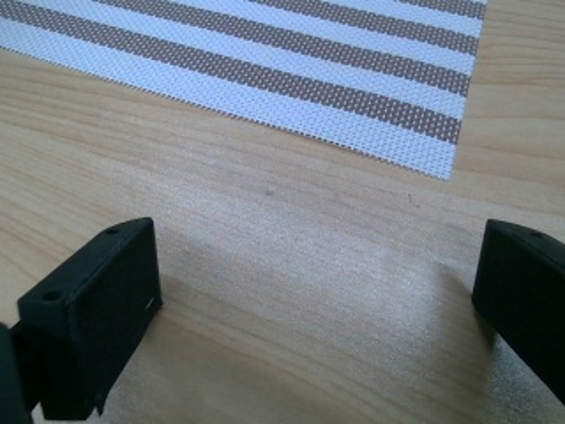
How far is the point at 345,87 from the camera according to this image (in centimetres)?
13.9

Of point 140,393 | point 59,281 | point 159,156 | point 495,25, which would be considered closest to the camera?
point 59,281

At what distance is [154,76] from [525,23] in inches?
5.91

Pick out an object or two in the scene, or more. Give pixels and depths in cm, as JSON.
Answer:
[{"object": "wooden table", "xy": [278, 230], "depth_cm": 11.4}]

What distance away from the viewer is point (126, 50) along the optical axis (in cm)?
15.0

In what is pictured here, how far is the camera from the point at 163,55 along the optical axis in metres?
0.148

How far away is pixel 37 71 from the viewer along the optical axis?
146 mm

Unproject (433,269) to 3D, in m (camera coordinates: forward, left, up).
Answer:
(0.108, -0.042, -0.016)

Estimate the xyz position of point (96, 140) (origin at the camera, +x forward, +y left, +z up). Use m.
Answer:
(0.130, 0.063, 0.024)

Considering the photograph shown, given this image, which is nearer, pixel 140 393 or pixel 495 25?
pixel 140 393

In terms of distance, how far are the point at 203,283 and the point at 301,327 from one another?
0.029m

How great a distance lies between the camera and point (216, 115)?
0.440 feet

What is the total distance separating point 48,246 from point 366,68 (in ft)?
0.404

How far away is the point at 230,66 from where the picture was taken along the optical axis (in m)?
0.145

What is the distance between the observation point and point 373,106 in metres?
0.135

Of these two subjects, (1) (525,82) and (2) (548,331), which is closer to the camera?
(2) (548,331)

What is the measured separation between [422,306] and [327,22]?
0.117 m

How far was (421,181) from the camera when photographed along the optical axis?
0.121 m
